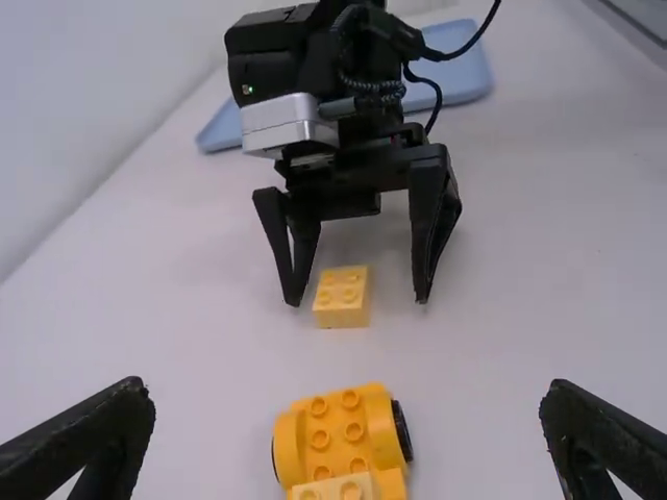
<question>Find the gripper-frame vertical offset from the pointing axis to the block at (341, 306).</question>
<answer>2.6 inches down</answer>
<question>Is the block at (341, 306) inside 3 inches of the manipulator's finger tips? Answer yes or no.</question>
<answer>no</answer>
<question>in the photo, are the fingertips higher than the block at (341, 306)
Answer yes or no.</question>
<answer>no</answer>
